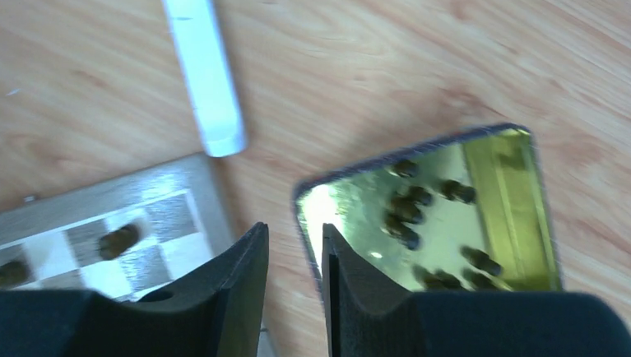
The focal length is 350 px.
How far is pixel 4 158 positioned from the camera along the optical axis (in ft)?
0.862

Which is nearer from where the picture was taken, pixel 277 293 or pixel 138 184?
pixel 138 184

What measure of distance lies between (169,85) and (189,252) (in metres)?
0.127

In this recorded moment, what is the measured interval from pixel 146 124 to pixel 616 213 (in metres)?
0.407

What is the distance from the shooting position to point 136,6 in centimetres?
25.9

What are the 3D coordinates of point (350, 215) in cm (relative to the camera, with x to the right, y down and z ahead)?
(2.9, 3.1, 29.0)

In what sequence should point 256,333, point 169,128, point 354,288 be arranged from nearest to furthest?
point 354,288, point 256,333, point 169,128

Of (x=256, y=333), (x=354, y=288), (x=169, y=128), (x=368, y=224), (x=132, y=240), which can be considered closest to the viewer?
(x=354, y=288)

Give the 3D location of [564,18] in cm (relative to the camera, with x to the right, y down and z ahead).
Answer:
(20.3, -13.0, 29.1)

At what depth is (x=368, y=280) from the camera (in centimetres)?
8.6

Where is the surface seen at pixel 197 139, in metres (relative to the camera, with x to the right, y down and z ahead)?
(-0.092, -0.030, 0.275)

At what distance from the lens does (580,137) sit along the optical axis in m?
0.305

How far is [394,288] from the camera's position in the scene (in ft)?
0.261

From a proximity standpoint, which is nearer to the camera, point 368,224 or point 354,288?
point 354,288

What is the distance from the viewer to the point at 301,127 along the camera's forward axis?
281 millimetres

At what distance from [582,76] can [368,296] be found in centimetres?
32.8

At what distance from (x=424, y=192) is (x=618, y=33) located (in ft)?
0.689

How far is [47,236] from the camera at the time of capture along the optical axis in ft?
0.813

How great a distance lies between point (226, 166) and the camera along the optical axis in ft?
0.917

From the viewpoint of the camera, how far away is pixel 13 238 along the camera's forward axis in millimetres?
246

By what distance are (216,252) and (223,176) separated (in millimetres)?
60

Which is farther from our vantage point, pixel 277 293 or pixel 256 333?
pixel 277 293

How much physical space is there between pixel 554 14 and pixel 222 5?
0.867 ft
